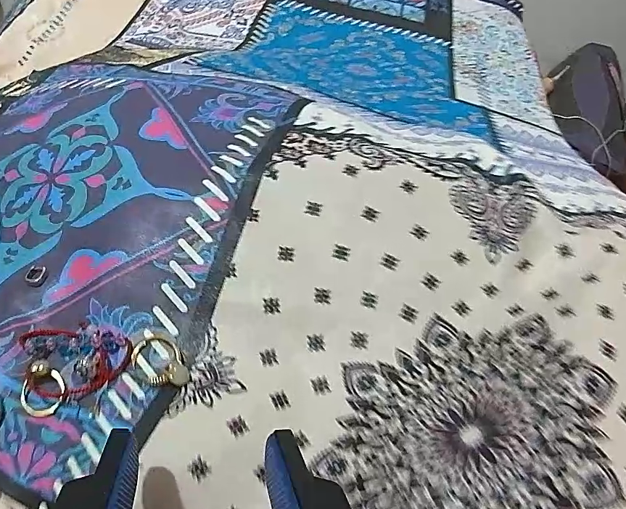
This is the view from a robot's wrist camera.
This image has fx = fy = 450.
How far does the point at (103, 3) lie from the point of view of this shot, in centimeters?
50.3 cm
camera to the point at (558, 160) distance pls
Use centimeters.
31.7 cm
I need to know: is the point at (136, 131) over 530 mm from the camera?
No
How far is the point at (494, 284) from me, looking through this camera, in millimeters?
180 mm
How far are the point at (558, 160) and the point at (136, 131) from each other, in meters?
0.306 m
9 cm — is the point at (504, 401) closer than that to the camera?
No
